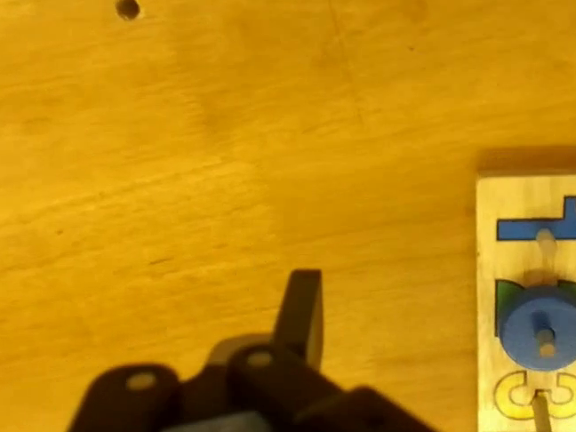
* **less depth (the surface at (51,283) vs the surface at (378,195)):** the surface at (378,195)
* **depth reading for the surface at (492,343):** 28.2 centimetres
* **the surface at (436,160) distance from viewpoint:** 26.6 centimetres
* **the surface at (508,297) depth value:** 27.1 centimetres
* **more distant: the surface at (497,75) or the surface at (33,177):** the surface at (33,177)
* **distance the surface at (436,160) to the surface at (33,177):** 18.1 centimetres
